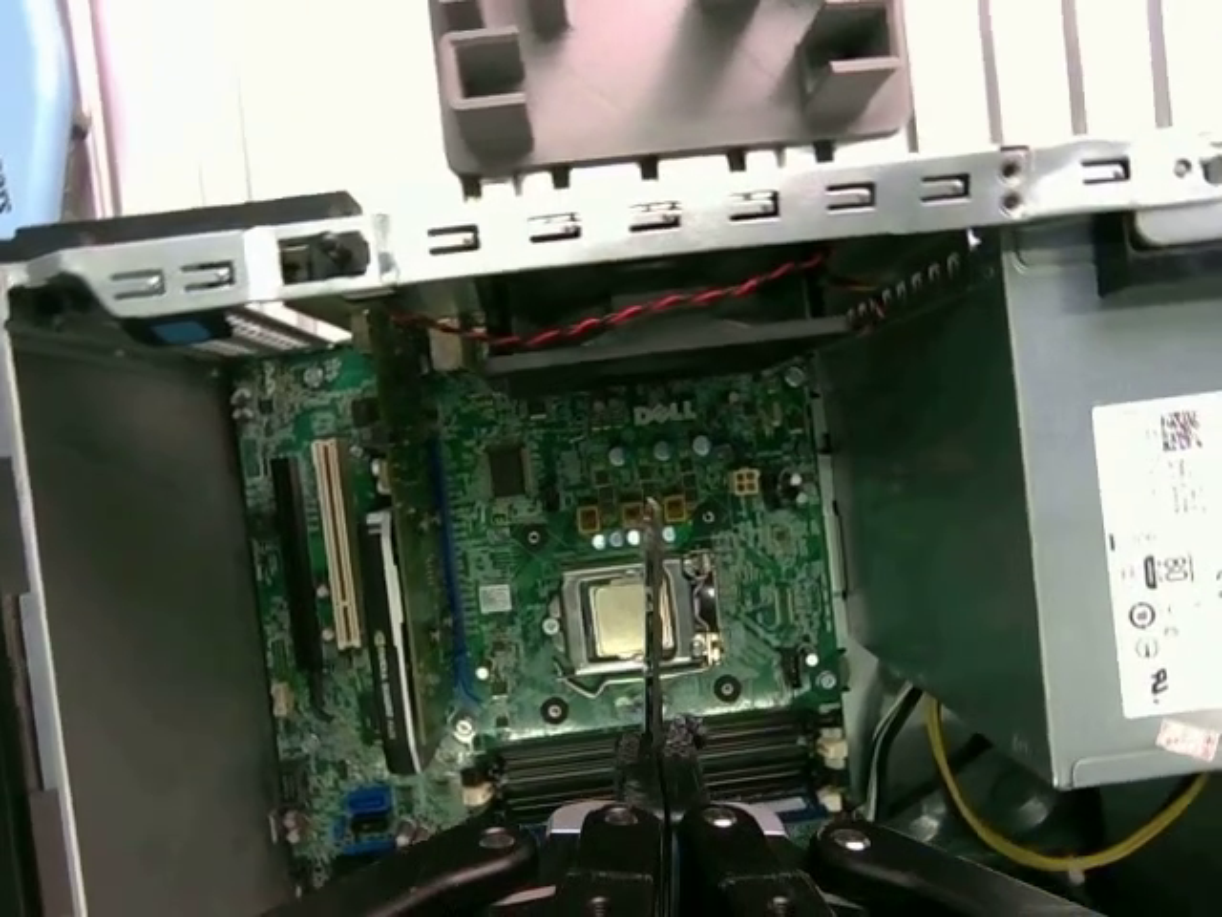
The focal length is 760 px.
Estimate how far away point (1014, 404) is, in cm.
18.6
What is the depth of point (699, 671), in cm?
32.7
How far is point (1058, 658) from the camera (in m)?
0.19
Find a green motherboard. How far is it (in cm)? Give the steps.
Location: (447, 524)
Edges: (263, 615), (825, 556)
Apparent span = √((825 − 263)² + (615 − 556)²) = 565 px
True span ≈ 24.2 cm
Distance from the camera = focal length × true span / apparent span = 760 × 24.2 / 565 = 32.6 cm
